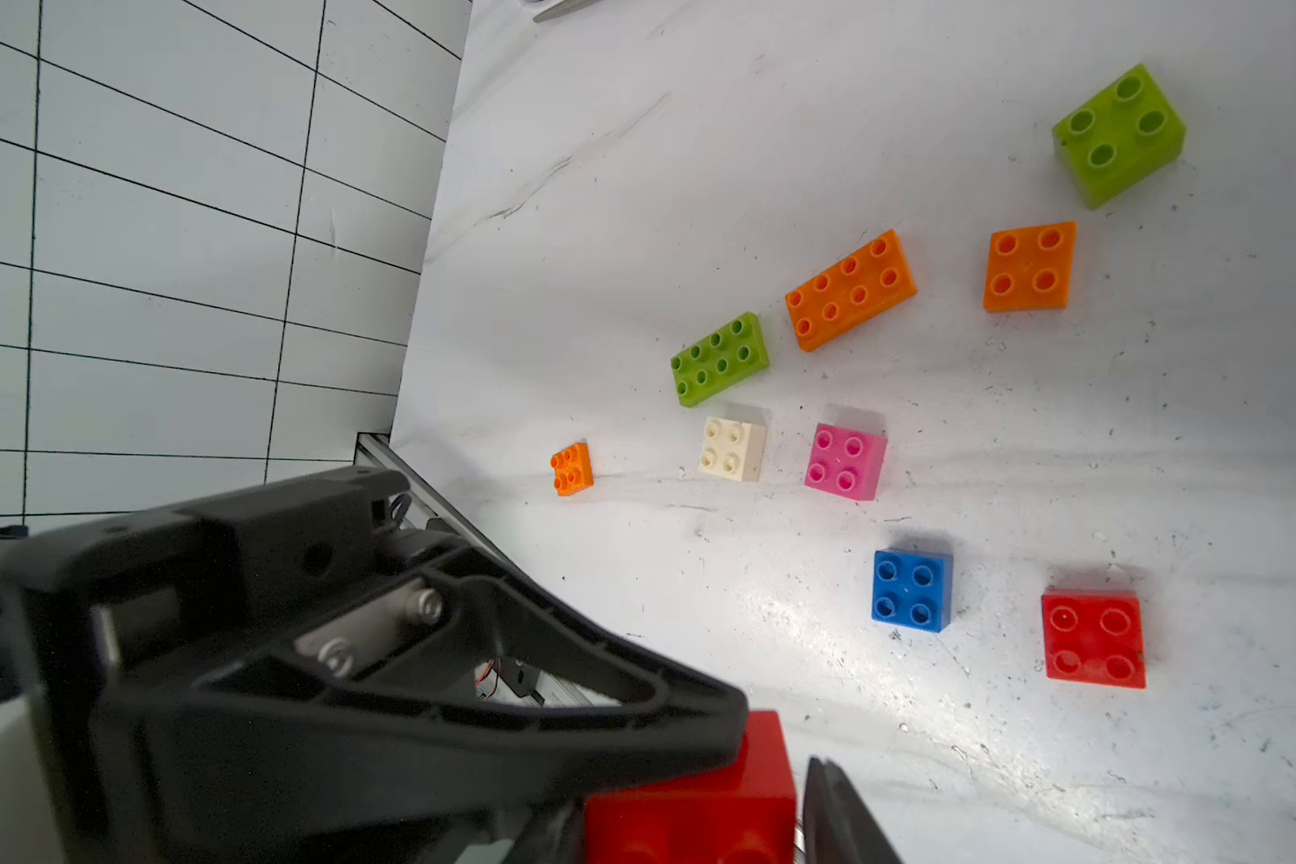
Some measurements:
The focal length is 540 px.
1. With the gripper opened to 7 centimetres, will the blue brick fit between the fingers? (yes/no)
Yes.
2. Does the red lego at column 687, row 840 or the blue brick sit farther from the camera?
The blue brick.
